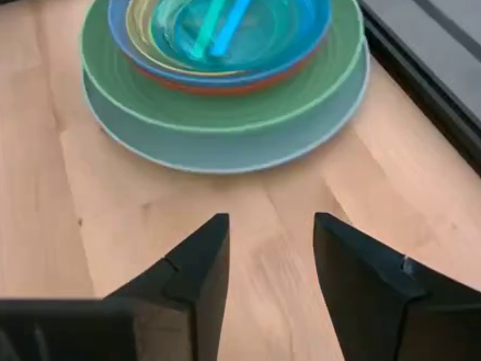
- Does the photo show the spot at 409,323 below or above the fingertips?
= below
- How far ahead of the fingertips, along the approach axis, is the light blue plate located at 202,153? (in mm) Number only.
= 165
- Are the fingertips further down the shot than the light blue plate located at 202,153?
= yes
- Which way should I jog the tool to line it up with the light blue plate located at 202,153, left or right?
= left
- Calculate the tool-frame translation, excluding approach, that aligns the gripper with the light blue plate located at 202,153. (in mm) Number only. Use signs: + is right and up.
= (-37, -31)
